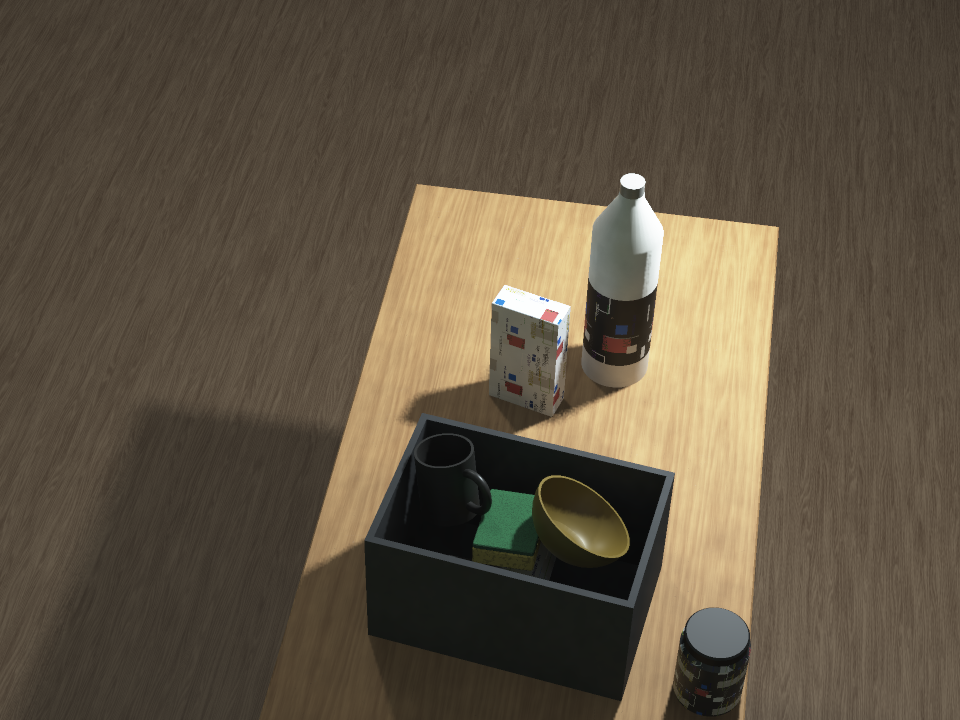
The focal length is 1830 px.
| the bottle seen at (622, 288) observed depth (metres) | 2.3 |
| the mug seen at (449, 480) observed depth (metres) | 2.0 |
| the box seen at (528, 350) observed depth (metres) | 2.3 |
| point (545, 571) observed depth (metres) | 2.1 |
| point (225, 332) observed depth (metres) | 3.5 |
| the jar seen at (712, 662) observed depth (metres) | 2.0 |
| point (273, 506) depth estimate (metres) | 3.2 |
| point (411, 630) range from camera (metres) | 2.1 |
